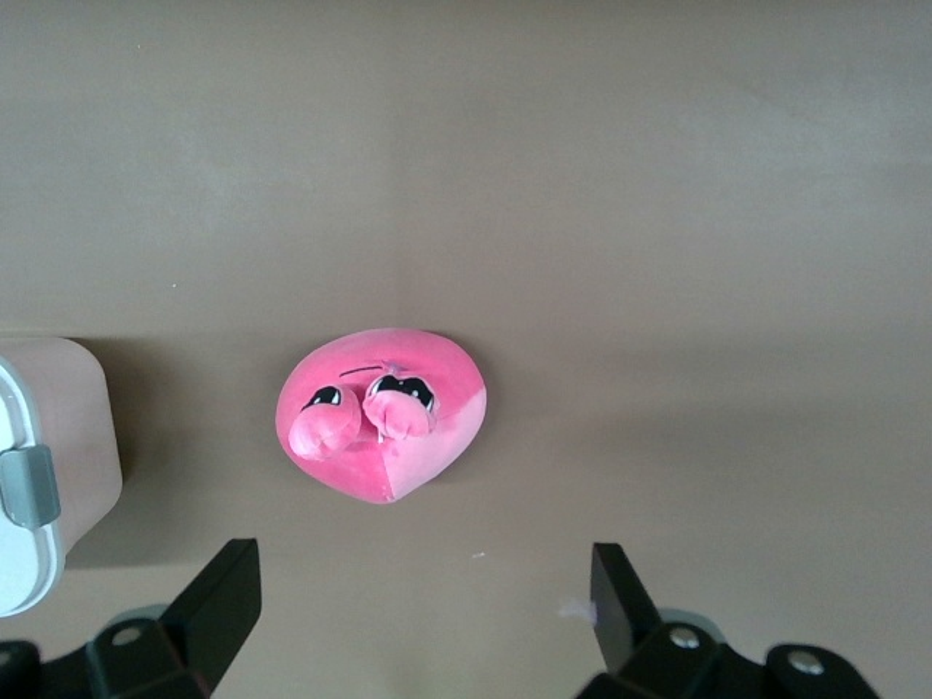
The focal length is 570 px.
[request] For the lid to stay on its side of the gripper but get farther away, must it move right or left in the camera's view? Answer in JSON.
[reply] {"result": "left"}
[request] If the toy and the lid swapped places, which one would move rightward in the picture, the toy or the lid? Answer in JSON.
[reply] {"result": "the lid"}
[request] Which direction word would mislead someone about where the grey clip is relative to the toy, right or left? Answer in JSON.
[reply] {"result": "right"}
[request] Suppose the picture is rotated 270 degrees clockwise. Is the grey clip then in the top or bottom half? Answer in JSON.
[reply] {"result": "bottom"}
